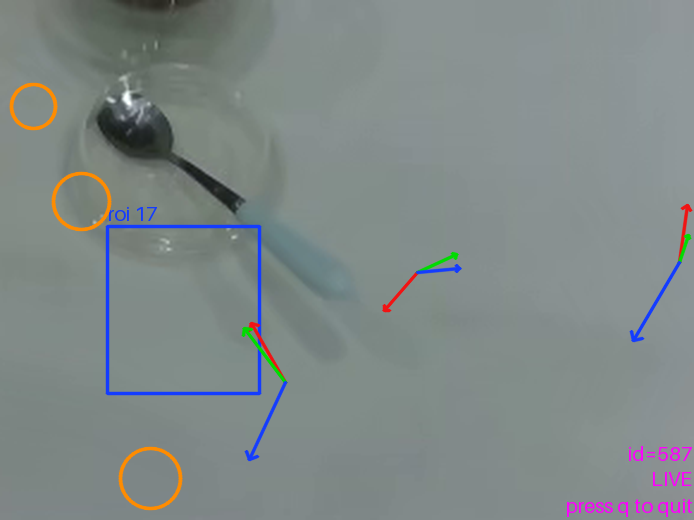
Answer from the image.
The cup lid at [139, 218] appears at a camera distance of 55.5 cm.
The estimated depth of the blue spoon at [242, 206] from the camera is 56.2 cm.
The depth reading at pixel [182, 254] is 54.9 cm.
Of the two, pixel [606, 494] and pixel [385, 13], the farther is pixel [385, 13].
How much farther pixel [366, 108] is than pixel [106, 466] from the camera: 10.4 cm.
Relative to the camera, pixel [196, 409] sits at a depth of 51.2 cm.
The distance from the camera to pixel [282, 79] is 60.2 cm.
